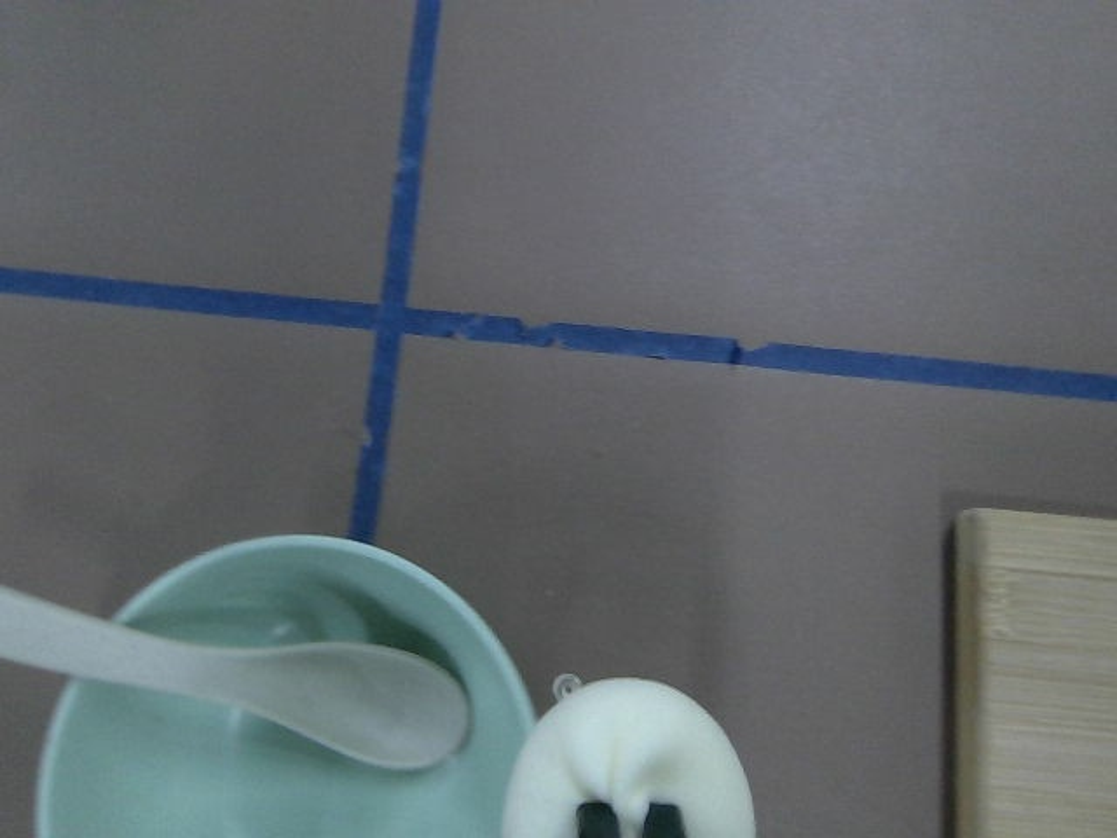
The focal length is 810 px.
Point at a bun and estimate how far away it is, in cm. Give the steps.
Location: (630, 756)
Edge pixels: (517, 757), (737, 757)
Size in pixels = 737 − 517 = 220 px
Actual size ≈ 4.7 cm
Distance = focal length × actual size / size in pixels = 810 × 4.7 / 220 = 17.3 cm
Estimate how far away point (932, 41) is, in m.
0.312
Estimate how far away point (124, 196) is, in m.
0.306
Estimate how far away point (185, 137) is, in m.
0.310
